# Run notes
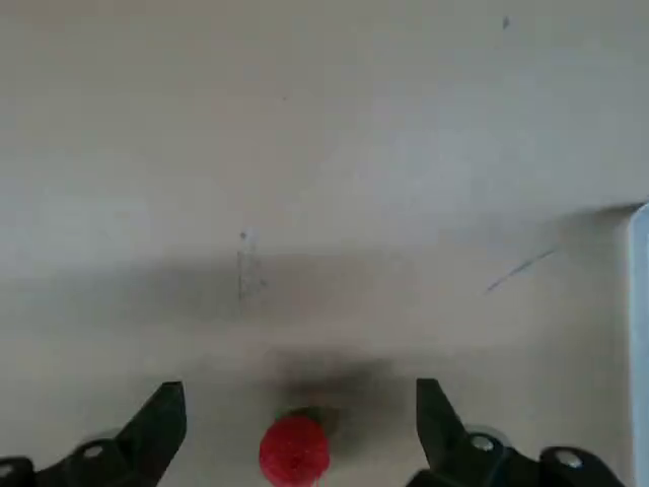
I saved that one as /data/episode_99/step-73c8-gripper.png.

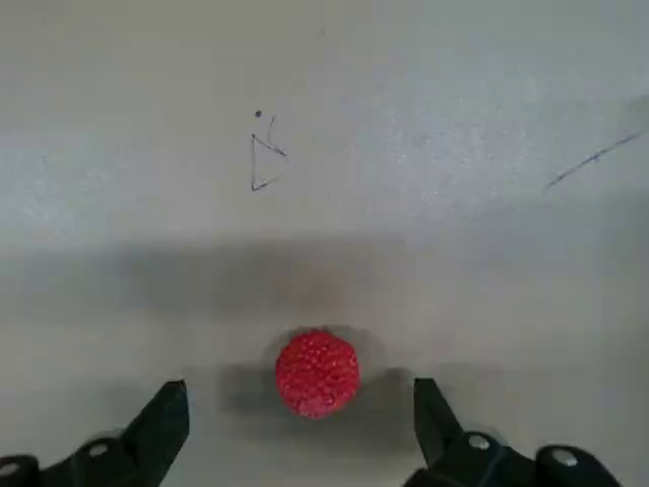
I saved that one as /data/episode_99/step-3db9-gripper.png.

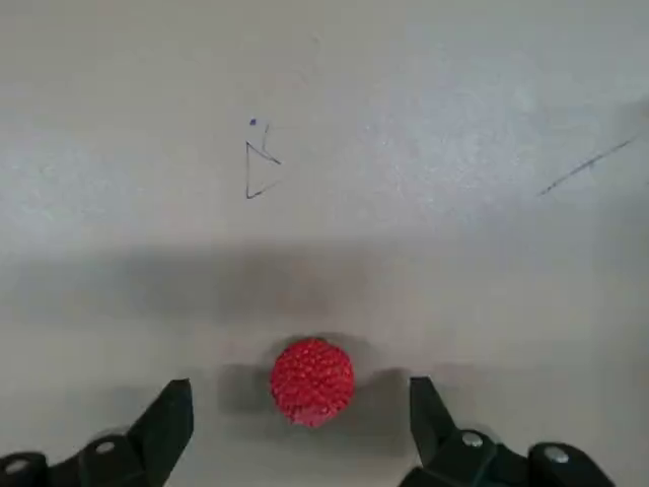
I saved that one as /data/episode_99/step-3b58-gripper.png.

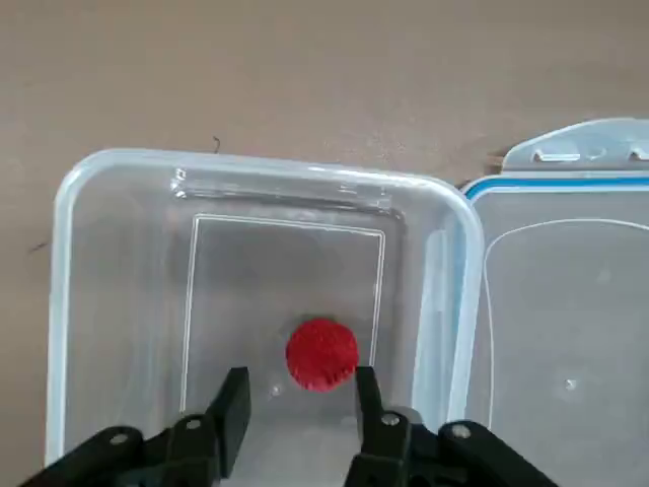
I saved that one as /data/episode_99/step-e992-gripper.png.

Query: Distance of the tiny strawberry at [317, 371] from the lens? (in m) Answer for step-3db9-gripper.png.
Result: 0.142m.
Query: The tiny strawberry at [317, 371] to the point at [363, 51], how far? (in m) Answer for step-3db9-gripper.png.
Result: 0.122m.
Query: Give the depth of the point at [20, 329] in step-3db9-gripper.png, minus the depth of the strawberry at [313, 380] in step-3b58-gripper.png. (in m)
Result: 0.022m.
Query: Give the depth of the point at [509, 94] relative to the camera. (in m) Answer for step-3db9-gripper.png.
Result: 0.151m.
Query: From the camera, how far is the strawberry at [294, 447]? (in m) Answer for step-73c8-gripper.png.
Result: 0.166m.
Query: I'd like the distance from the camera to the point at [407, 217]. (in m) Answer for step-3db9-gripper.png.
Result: 0.155m.
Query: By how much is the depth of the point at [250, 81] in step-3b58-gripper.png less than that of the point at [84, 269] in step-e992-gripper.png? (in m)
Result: 0.028m.
